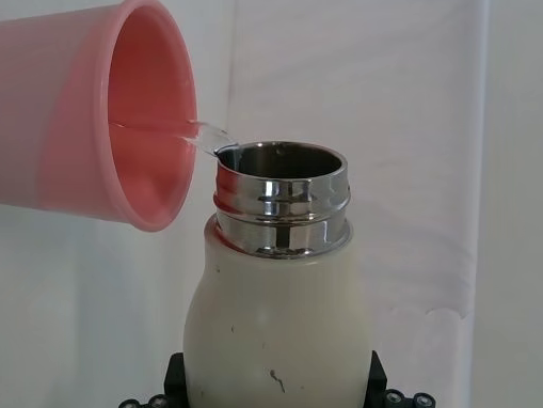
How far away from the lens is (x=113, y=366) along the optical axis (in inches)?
10.41

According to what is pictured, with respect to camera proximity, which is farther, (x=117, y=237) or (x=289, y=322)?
(x=117, y=237)

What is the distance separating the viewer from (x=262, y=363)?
12.6 cm

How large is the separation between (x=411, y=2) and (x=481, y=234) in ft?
0.945

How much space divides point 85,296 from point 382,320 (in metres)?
0.345

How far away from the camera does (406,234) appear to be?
1.566ft

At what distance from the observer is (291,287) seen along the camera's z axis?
0.122 metres

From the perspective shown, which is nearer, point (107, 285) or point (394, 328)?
point (107, 285)

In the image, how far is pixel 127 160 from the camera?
0.507ft

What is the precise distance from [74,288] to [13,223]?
59 millimetres

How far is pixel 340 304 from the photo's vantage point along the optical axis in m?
0.130

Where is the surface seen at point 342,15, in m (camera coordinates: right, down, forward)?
(0.084, -0.222, 0.511)

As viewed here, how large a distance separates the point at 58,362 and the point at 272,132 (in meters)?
0.370

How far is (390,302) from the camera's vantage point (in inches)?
18.65

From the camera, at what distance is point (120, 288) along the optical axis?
10.62 inches

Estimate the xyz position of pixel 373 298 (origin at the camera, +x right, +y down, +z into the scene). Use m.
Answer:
(0.117, 0.108, 0.477)

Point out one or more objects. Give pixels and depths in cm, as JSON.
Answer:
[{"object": "cup lid", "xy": [61, 125], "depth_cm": 10.1}, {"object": "thermos", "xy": [276, 351], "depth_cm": 12.5}]

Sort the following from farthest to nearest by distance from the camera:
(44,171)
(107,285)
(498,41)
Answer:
(498,41)
(107,285)
(44,171)
